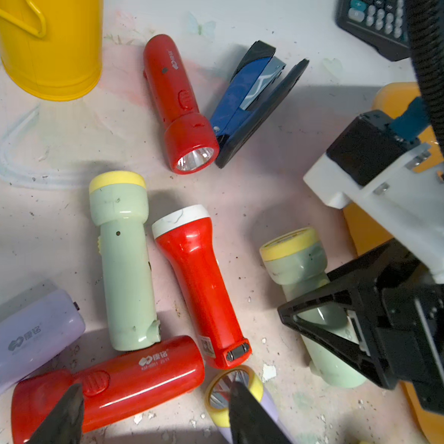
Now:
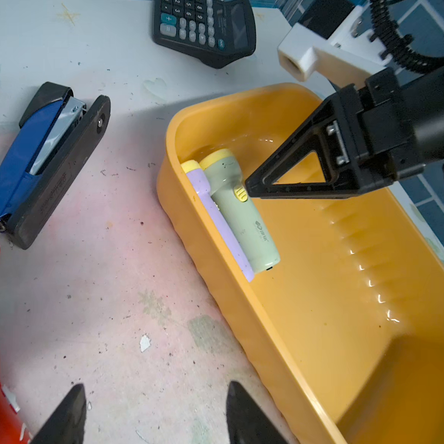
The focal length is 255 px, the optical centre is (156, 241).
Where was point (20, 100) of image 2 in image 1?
[226, 53]
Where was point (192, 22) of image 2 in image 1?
[381, 11]
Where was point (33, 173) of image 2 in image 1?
[243, 109]
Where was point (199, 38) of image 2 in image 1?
[385, 27]
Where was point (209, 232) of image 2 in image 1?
hidden
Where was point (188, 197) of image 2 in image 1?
hidden
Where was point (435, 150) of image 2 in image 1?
moved
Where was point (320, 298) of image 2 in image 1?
out of view
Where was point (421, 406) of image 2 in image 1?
out of view
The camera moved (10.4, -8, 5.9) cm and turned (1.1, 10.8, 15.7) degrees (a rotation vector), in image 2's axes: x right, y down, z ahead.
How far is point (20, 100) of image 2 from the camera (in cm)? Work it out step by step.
Same point in image 1: (226, 53)
Lens distortion: small, but non-square pixels can throw off triangulation
Estimated depth ≈ 25.7 cm
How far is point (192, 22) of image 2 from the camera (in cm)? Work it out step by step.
Same point in image 1: (381, 11)
Lens distortion: small, but non-square pixels can throw off triangulation
Estimated depth ≈ 35.8 cm
